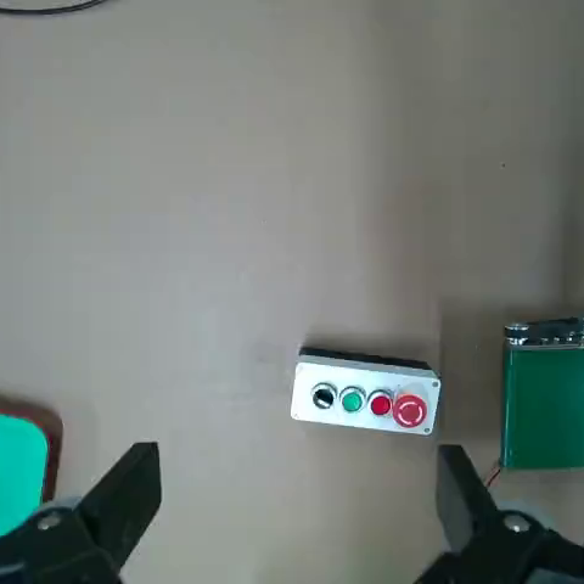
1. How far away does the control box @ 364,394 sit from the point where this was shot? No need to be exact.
around 55 cm
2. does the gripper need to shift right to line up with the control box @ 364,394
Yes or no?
yes
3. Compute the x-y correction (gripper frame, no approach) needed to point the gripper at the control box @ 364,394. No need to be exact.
right: 5 cm / down: 11 cm
